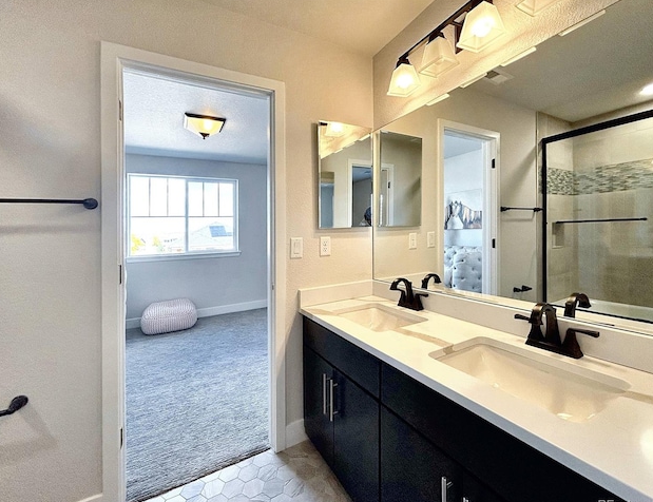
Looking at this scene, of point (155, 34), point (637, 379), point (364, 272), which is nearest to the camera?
point (637, 379)

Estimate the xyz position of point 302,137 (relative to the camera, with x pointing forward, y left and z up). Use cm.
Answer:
(179, 15, 68)

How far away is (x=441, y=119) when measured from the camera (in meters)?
1.63

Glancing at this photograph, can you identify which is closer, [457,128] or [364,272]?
[457,128]

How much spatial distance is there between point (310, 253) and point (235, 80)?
1.03 m

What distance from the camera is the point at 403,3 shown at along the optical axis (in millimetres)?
1539

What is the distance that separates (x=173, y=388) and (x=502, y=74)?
306cm

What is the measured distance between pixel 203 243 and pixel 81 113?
11.8ft

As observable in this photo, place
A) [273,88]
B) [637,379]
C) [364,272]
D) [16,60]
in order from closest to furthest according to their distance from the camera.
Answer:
[637,379] < [16,60] < [273,88] < [364,272]

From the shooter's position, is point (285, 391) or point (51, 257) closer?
point (51, 257)

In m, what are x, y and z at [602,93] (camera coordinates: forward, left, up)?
(1.04, -0.97, 0.55)

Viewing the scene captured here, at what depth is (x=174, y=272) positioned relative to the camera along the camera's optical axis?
4.42 m

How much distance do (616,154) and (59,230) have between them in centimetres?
214

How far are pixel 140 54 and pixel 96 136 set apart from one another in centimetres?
44

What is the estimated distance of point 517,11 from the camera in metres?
1.22

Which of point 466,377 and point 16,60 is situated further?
point 16,60

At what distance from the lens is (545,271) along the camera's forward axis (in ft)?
3.99

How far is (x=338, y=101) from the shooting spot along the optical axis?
75.4 inches

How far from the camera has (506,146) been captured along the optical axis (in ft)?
4.38

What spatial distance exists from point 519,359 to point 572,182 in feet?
2.25

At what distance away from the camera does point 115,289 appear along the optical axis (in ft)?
4.47

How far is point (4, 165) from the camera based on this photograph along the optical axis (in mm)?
1188

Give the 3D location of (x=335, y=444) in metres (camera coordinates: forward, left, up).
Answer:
(1.47, -0.05, -0.96)
